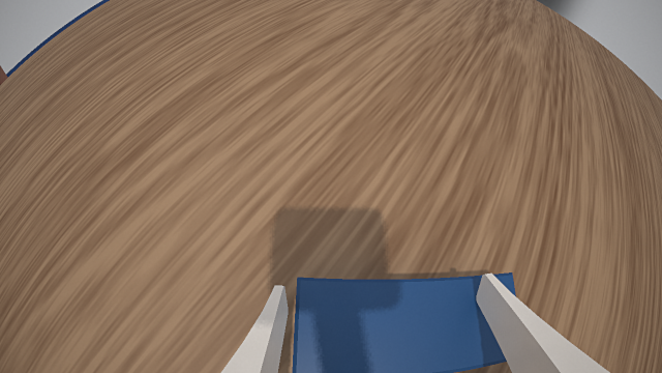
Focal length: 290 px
the block vertical offset from gripper line, tool frame: down by 0.9 cm
the surface at (66, 276) relative offset (hand frame): left by 17.1 cm; down by 1.7 cm; forward by 0.7 cm
the surface at (140, 58) ahead of fingertips along the approach axis: 15.8 cm
claw tip to the surface at (184, 241) distance: 9.9 cm
